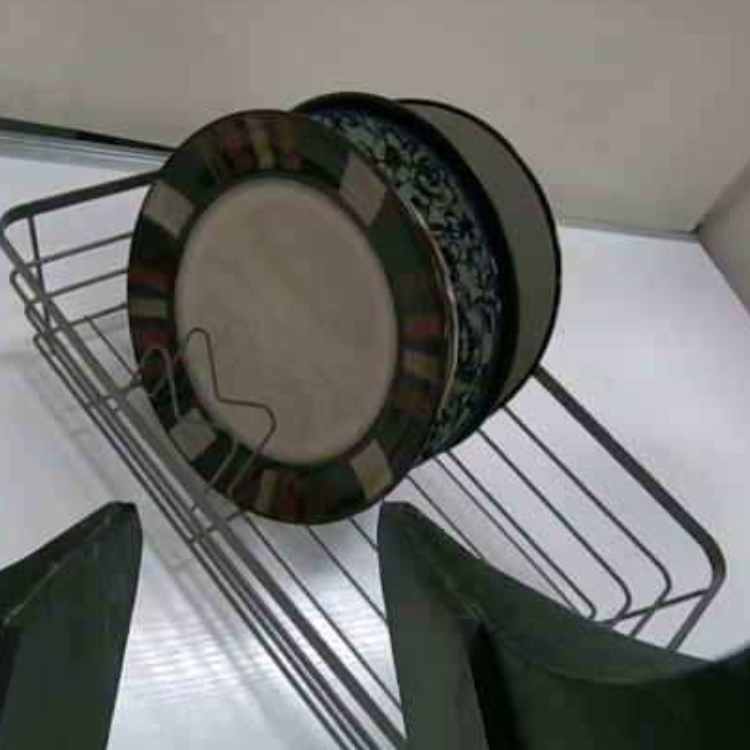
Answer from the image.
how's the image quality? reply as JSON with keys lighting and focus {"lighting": "dim, with plate faces in shadow", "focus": "slightly soft"}
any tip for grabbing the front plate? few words Pinch the rim gently, avoid the wires.
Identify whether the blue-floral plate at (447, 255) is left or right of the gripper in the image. right
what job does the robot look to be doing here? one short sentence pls It seems to be loading or unloading plates at a wire dish rack.
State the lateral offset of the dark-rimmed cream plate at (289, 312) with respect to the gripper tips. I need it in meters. right by 0.009
